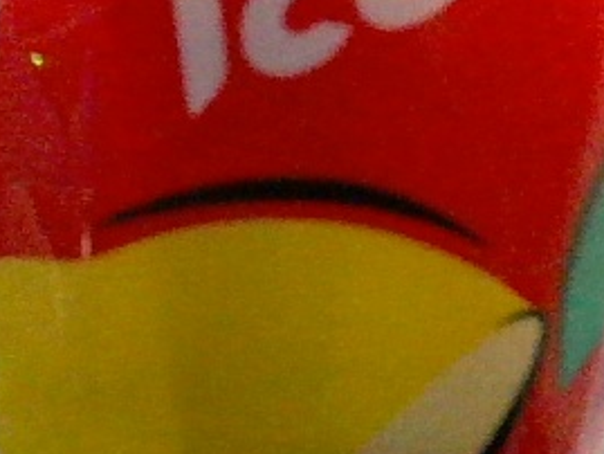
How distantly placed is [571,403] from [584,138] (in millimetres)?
18

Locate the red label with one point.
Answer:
(268,124)

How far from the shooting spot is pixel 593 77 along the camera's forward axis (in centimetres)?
5.5

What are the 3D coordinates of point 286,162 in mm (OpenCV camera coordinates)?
(-1, -4, 51)

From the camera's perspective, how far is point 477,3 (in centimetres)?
5.1

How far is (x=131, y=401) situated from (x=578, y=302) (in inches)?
1.16

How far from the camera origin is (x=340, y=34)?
50mm

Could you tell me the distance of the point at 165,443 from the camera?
0.181 ft

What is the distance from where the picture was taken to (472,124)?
0.053 m

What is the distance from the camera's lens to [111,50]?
0.160 ft

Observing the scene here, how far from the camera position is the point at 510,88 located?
53 millimetres

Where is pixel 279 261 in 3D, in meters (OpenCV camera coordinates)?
(-0.001, 0.002, 0.052)

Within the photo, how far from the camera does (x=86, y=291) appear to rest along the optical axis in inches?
2.06
